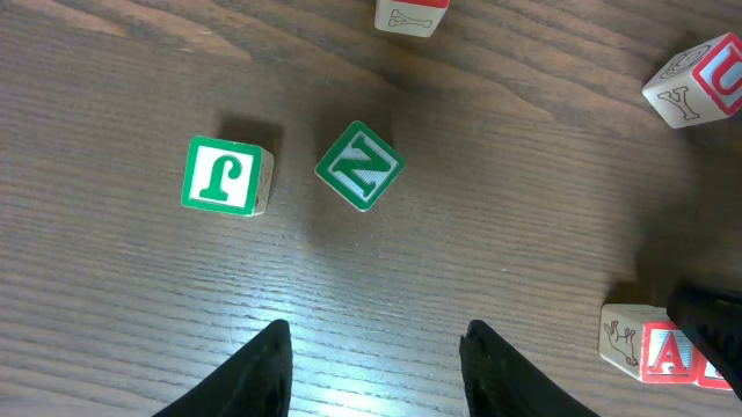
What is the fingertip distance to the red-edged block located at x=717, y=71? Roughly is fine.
0.21 m

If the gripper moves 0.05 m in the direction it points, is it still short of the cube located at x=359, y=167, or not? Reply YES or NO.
YES

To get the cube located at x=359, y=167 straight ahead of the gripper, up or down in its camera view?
up

